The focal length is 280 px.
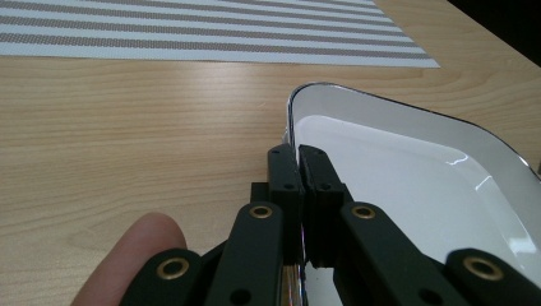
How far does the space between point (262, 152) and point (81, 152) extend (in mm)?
95

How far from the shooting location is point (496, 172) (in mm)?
175

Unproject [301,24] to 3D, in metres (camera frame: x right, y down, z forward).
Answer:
(0.032, -0.131, 0.282)

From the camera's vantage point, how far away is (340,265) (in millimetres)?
74

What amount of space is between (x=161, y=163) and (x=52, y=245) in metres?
0.056

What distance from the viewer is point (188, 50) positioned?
0.703ft

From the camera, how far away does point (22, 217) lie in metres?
0.116

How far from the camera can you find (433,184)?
0.563 feet

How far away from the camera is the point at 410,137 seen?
0.188 m

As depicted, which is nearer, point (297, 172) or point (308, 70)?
point (297, 172)

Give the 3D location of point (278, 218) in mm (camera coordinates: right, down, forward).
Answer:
(2, 16, 68)

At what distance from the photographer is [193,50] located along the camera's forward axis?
216 mm

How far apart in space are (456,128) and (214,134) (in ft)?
0.510

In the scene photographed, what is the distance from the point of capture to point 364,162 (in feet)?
0.552

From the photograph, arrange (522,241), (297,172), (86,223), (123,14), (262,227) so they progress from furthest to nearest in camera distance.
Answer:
(123,14), (522,241), (86,223), (297,172), (262,227)

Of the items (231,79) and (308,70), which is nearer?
(231,79)

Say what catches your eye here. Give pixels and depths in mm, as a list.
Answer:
- tray (407, 172): 173 mm

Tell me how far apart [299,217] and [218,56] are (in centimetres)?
17.5
